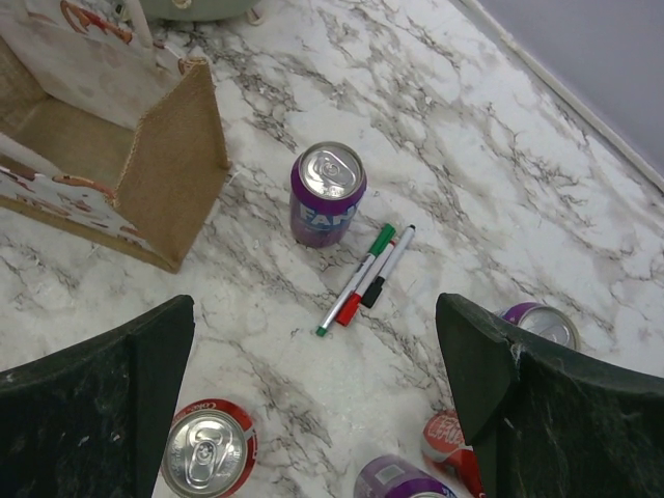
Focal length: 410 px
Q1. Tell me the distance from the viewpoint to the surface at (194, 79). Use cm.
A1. That's 30.5 cm.

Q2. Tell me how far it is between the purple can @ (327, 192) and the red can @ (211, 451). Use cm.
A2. That's roughly 20.4 cm.

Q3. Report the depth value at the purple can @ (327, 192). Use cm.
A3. Roughly 33.0 cm from the viewpoint.

